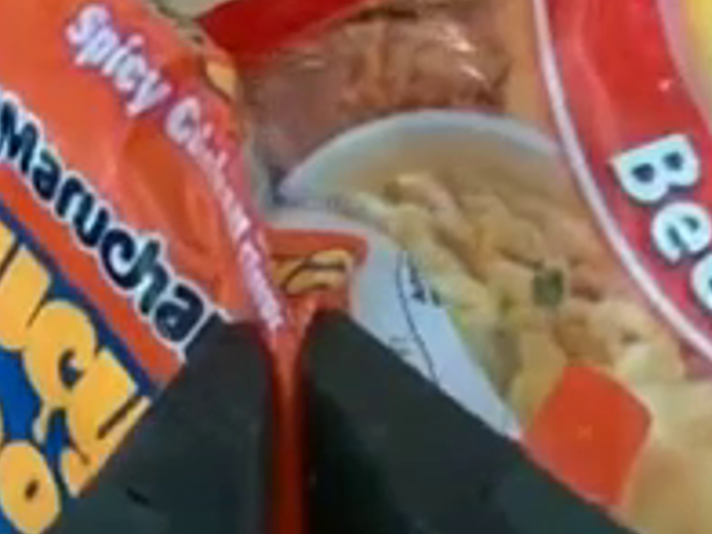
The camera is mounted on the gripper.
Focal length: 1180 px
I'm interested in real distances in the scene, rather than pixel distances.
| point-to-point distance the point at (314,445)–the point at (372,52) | 8.6 centimetres |
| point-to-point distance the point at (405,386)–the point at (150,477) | 2.4 centimetres |
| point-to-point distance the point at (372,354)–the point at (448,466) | 2.1 centimetres |
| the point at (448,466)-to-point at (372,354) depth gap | 2.0 centimetres |
